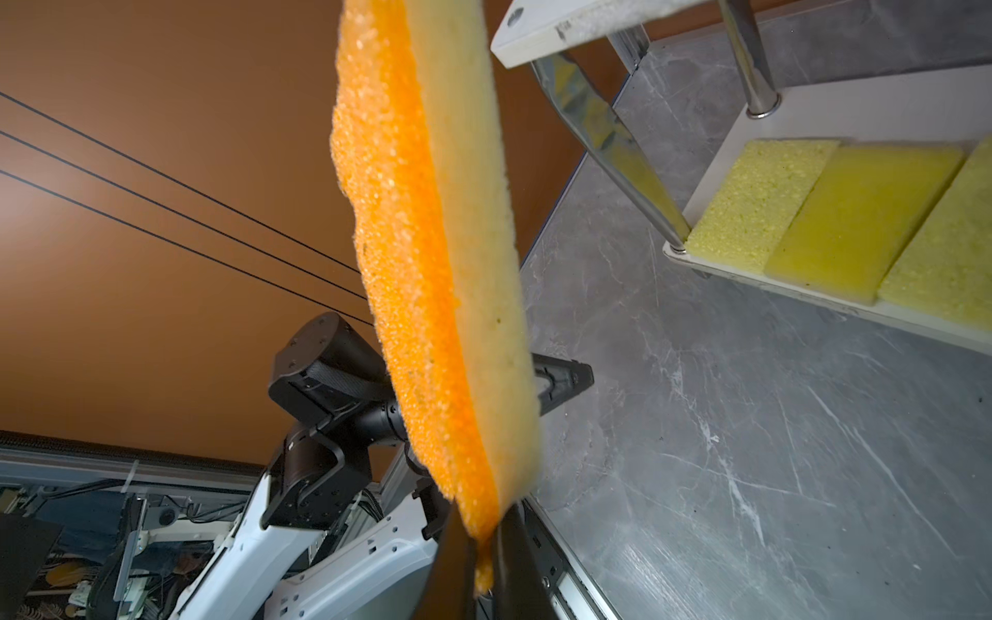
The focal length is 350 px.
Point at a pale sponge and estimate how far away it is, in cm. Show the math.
Location: (756, 203)
Opposite edges: (727, 175), (794, 215)
Size in the image = √((794 − 727)² + (215 − 175)²) = 78 px
Real size ≈ 7.4 cm
Distance = focal length × real size ÷ size in the image = 350 × 7.4 ÷ 78 = 33.2 cm
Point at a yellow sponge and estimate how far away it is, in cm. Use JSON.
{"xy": [876, 192], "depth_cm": 26.7}
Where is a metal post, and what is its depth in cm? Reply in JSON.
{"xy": [762, 95], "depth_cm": 36.0}
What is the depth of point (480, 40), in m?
0.06
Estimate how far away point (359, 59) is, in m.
0.06
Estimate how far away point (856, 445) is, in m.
0.28
